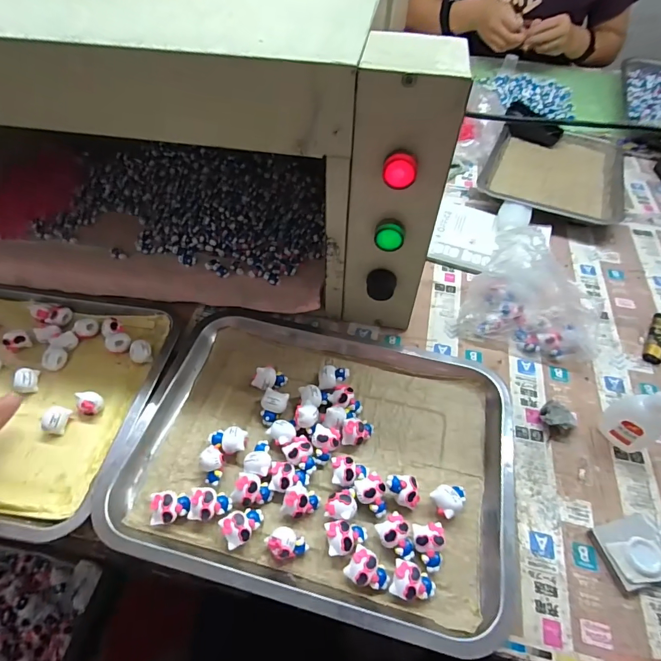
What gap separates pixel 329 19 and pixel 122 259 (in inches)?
14.83

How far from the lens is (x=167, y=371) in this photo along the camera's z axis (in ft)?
1.426

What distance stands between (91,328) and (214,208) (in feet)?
0.729

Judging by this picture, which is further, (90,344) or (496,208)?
(496,208)

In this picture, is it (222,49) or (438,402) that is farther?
(438,402)

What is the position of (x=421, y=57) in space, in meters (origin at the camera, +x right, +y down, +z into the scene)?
(0.068, -0.203, 0.311)

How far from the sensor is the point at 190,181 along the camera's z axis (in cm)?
61.5

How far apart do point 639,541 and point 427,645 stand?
0.203m

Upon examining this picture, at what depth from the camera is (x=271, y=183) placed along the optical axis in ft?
2.017

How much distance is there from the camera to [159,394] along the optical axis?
418mm

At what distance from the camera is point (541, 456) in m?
0.413

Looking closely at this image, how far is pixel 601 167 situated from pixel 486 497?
1.987 feet

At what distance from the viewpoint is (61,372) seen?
1.491ft

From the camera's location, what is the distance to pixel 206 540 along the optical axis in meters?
0.348

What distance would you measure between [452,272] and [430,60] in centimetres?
30.3

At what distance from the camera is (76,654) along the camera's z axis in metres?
0.441

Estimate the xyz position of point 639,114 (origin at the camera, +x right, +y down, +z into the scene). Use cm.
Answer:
(57.5, -40.2, 77.6)

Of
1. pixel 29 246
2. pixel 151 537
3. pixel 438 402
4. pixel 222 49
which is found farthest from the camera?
pixel 29 246

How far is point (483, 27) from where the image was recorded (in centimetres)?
88.6

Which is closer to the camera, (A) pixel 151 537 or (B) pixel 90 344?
(A) pixel 151 537

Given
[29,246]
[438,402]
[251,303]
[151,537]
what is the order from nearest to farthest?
[151,537], [438,402], [251,303], [29,246]

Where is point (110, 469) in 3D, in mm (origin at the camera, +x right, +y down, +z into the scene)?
(-194, 123, 369)

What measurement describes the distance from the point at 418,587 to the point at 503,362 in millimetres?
263
